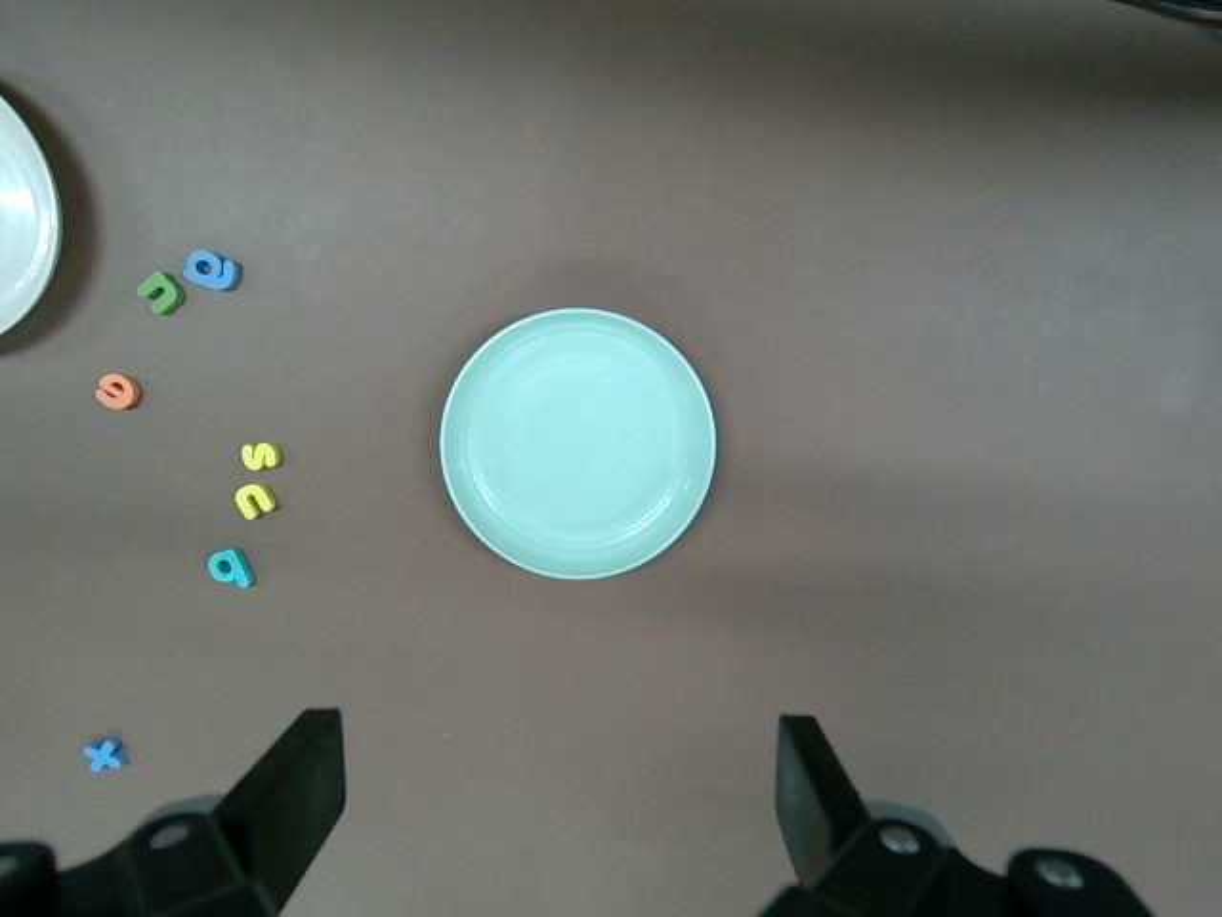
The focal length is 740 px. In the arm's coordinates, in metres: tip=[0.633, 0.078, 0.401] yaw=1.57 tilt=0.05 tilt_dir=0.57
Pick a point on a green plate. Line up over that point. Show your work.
Green plate: pixel (579, 434)
Spot straight below the gripper: (583, 460)
Gap right in the picture ≈ -0.003 m
Gap up in the picture ≈ 0.020 m
Picture right, in the arm's axes = (cos(yaw), sin(yaw)) = (cos(1.57), sin(1.57)) = (0.001, 1.000)
Picture up, in the arm's axes = (-sin(yaw), cos(yaw)) = (-1.000, 0.001)
Move = gap right × picture right + gap up × picture up = -0.003 × (0.001, 1.000) + 0.020 × (-1.000, 0.001) = (-0.020, -0.003) m
Target = tip + move = (0.633, 0.078) + (-0.020, -0.003) = (0.613, 0.075) m
Distance to move = √((-0.020)² + (-0.003)²) = 0.02022 m
Lined up before moving (within 0.02 m)? 0.02022 ≥ 0.02, so no
